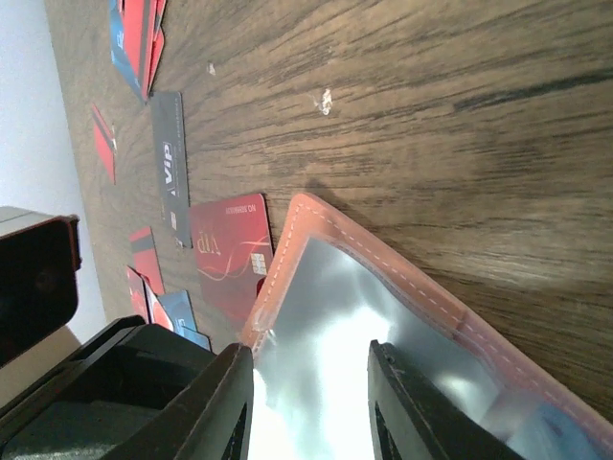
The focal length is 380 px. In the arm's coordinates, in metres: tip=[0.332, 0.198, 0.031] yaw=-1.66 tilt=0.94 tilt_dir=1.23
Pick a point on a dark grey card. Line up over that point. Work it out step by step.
Dark grey card: pixel (167, 105)
Where the gripper would land: (349, 348)
Error right in the picture ≈ -0.150 m
Error up in the picture ≈ 0.075 m
Picture right, in the arm's axes = (cos(yaw), sin(yaw)) = (cos(-1.66), sin(-1.66)) = (-0.089, -0.996)
Picture up, in the arm's axes = (-sin(yaw), cos(yaw)) = (0.996, -0.089)
Move = error right · picture right + error up · picture up = -0.150 · (-0.089, -0.996) + 0.075 · (0.996, -0.089) = (0.088, 0.143) m
New position = tip + move = (0.332, 0.198) + (0.088, 0.143) = (0.420, 0.341) m
Distance to move = √(0.088² + 0.143²) = 0.168 m
Lined up already (within 0.02 m)? 0.168 ≥ 0.02, so no
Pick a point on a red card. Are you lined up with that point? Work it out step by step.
Red card: pixel (144, 248)
Where the gripper would land: (349, 348)
Error right in the picture ≈ -0.254 m
Error up in the picture ≈ -0.032 m (as if seen from straight overhead; perspective puts the point's pixel above the landing spot)
Picture right, in the arm's axes = (cos(yaw), sin(yaw)) = (cos(-1.66), sin(-1.66)) = (-0.089, -0.996)
Picture up, in the arm's axes = (-sin(yaw), cos(yaw)) = (0.996, -0.089)
Move = error right · picture right + error up · picture up = -0.254 · (-0.089, -0.996) + (-0.032) · (0.996, -0.089) = (-0.009, 0.256) m
New position = tip + move = (0.332, 0.198) + (-0.009, 0.256) = (0.323, 0.454) m
Distance to move = √((-0.009)² + 0.256²) = 0.256 m
Lined up (within 0.02 m)? 0.256 ≥ 0.02, so no
